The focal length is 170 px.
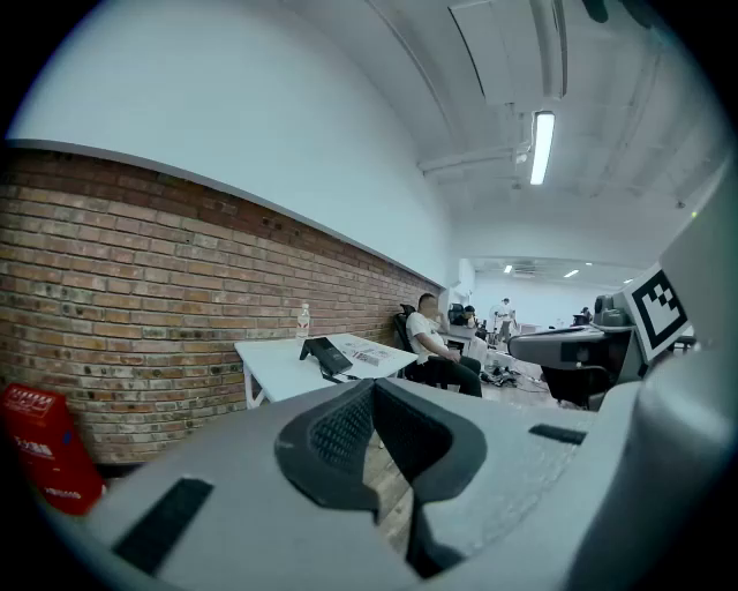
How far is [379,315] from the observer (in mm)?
1727

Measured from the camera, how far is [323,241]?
1.121m

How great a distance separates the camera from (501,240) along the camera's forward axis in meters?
2.794

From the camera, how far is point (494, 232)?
2862 mm

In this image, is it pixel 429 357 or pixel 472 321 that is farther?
pixel 472 321

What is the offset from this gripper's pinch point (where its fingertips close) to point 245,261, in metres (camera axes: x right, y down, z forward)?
(-0.634, -0.219, 0.641)

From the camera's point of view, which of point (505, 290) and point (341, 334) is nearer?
point (341, 334)

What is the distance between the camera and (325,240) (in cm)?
113.8

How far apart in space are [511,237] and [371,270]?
297.1 centimetres

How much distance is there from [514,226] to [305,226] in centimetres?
360.5

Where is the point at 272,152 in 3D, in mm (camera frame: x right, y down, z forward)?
(-473, -682, 636)

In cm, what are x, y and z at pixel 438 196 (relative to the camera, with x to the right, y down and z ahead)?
(113.6, -165.1, 261.1)

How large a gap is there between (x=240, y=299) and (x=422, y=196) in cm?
227.5

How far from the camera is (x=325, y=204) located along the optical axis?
0.937 meters

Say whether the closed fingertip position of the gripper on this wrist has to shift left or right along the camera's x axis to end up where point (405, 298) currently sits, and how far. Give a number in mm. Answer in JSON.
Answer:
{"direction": "right", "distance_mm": 418}

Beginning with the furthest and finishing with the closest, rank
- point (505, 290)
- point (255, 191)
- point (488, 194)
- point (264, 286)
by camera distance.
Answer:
point (505, 290)
point (488, 194)
point (264, 286)
point (255, 191)

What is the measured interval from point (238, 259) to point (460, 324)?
354.5cm

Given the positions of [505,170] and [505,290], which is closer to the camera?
[505,170]

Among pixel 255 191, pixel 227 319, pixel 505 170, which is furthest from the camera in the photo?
pixel 505 170

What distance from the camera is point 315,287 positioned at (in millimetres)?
1105

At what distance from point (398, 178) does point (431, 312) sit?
1457 millimetres

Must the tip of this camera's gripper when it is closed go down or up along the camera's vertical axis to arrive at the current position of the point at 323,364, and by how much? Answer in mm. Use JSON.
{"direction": "down", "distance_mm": 213}

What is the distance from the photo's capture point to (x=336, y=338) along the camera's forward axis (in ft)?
3.808

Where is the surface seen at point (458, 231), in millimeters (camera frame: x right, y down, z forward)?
(1799, -1310, 3277)

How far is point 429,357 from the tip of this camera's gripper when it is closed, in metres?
1.560

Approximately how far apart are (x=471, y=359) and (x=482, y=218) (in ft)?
9.330

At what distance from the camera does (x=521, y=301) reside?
4295 mm
